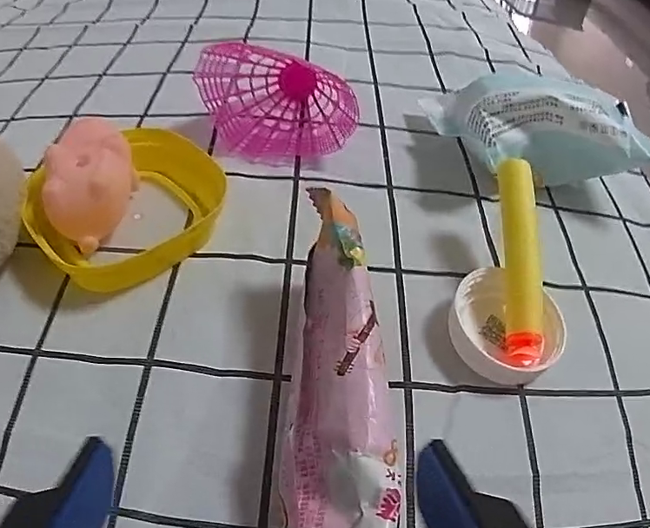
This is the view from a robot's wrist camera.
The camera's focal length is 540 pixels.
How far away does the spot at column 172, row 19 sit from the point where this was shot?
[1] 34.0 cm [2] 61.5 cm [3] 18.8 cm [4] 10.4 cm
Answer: 1
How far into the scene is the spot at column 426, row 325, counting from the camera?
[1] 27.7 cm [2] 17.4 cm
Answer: 2
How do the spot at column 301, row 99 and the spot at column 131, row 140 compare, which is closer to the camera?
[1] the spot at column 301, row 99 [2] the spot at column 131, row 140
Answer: 2
